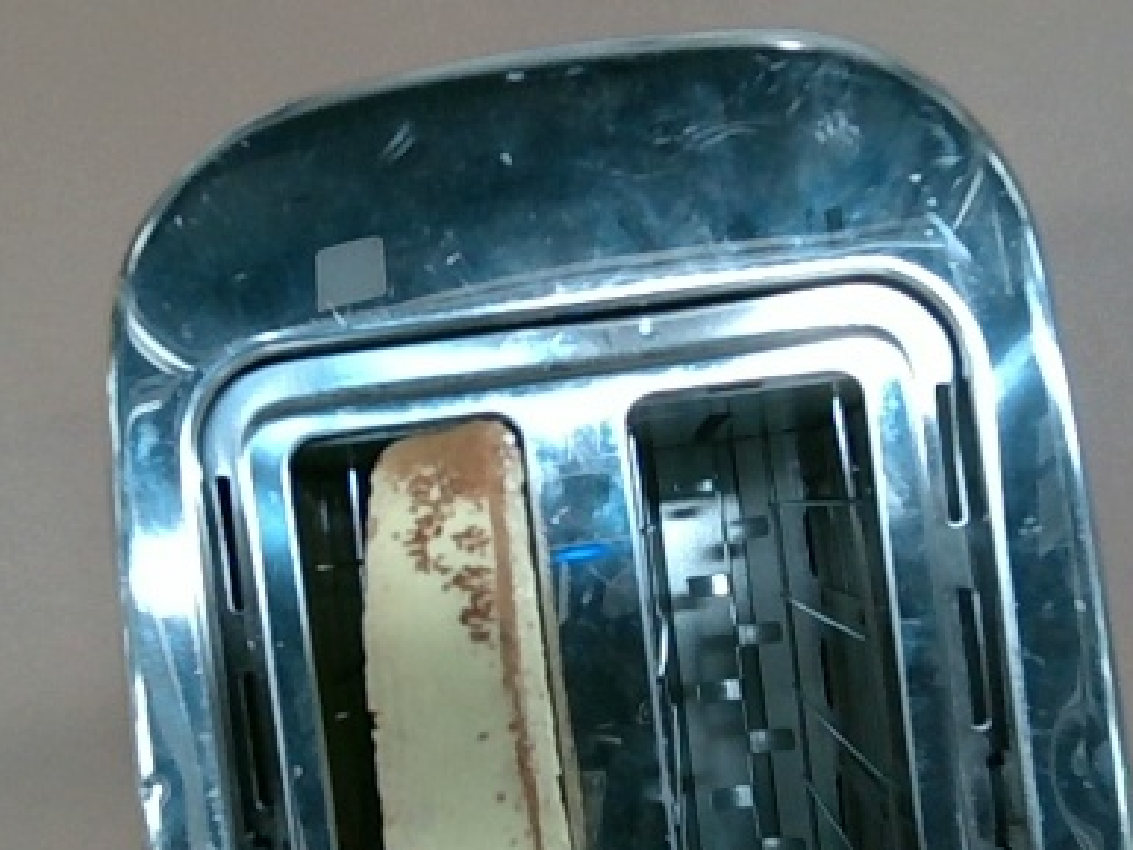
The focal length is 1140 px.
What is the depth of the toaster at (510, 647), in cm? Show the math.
True size ≈ 15.0 cm
Edge pixels: (135, 704), (1095, 560)
Apparent size = √((1095 − 135)² + (704 − 560)²) = 971 px
Distance from the camera = focal length × true size / apparent size = 1140 × 15.0 / 971 = 17.6 cm
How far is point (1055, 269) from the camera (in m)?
0.345
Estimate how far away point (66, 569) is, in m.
0.362
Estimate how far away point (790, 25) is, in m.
0.349
